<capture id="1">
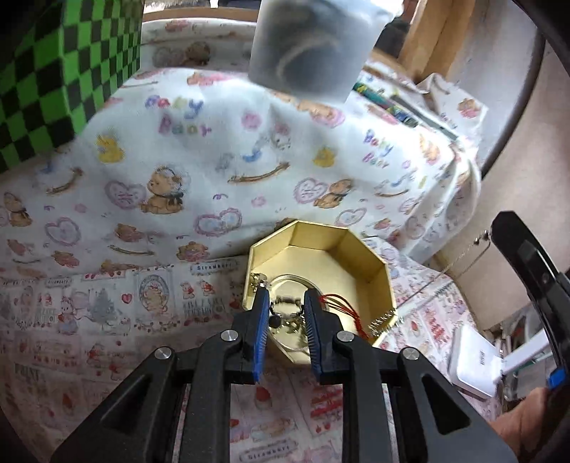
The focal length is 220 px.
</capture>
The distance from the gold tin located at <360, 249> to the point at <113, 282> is 0.231 m.
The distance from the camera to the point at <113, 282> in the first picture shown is 0.150 m.
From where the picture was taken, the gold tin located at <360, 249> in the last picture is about 0.195 m away.
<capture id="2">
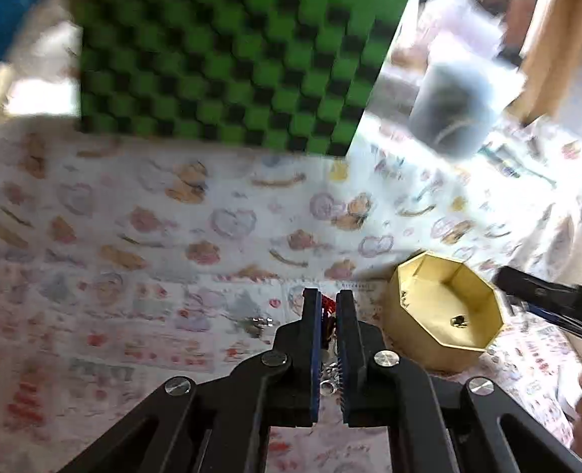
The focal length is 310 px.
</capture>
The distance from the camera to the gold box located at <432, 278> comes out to 0.326 m.
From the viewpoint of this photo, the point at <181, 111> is 0.152 m away.
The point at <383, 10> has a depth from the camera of 0.123 m.
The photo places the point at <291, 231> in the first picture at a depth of 0.198 m.
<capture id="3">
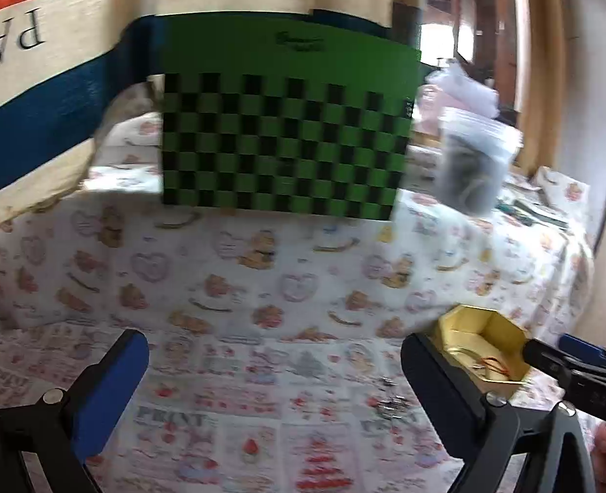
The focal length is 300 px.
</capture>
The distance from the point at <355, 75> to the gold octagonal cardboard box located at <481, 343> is 0.323 m.
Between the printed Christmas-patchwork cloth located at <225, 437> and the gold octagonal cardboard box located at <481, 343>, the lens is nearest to the printed Christmas-patchwork cloth.
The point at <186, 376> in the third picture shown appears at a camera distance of 0.222 m.
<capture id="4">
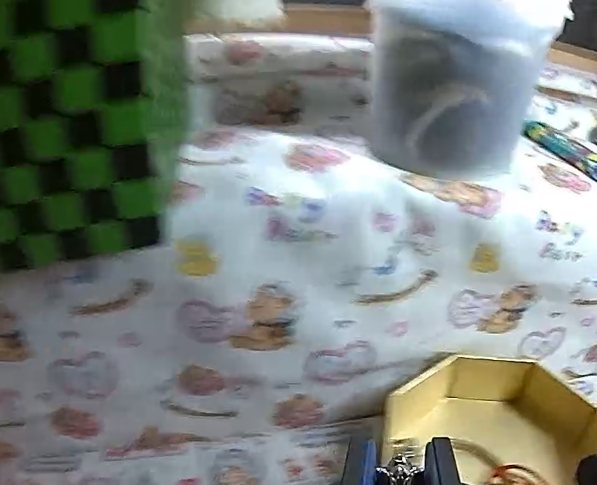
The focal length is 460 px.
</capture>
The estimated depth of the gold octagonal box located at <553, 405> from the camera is 0.225 m.
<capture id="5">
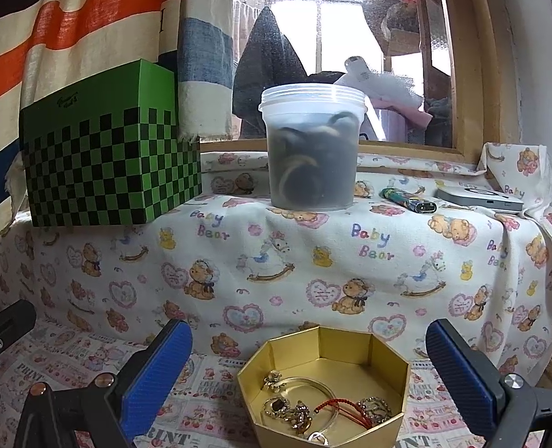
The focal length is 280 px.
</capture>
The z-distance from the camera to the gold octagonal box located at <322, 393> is 0.198 m.
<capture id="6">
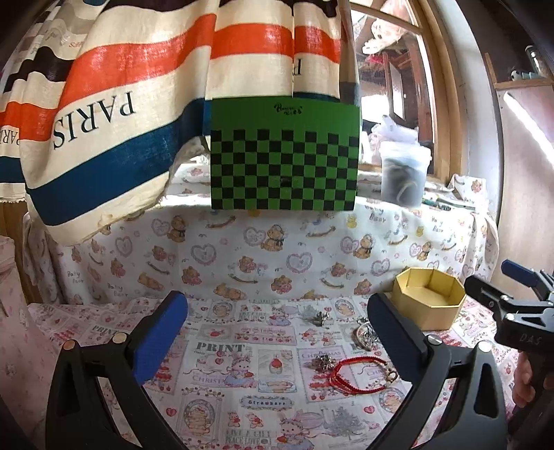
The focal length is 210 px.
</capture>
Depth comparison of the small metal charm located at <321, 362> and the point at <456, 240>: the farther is the point at <456, 240>.
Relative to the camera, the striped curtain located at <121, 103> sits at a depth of 0.178 m.
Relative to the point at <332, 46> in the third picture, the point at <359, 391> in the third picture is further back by 0.084 m.
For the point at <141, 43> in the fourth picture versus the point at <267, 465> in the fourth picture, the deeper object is the point at <267, 465> in the fourth picture.
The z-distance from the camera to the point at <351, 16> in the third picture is 0.238 m.
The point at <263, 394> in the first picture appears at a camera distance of 0.133 m.
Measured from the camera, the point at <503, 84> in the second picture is 0.194 m away.
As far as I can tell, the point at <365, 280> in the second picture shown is 0.313 m from the camera.
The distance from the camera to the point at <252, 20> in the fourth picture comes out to 0.178 m.
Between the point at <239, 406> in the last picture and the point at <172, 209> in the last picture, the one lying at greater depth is the point at <172, 209> in the last picture.
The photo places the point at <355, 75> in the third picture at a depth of 0.169 m.
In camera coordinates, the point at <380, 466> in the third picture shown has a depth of 0.174 m.
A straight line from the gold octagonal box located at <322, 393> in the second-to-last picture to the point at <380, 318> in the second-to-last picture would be 0.085 m long.
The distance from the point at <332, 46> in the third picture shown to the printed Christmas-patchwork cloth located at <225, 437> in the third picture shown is 0.272 m.
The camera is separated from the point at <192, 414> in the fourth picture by 0.234 m.
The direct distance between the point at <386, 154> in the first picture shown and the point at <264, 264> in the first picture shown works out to 0.141 m.
